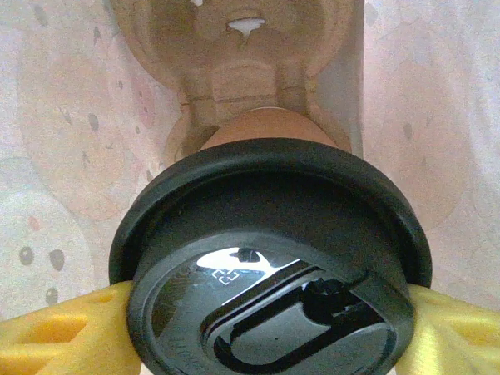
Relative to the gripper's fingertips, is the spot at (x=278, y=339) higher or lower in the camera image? Lower
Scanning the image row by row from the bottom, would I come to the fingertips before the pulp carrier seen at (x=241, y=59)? Yes
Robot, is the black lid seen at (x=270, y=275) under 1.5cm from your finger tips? No
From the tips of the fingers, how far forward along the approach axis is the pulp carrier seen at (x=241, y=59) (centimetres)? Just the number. 9.8
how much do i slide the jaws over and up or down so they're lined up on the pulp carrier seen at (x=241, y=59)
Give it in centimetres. left: 1.3; up: 5.5
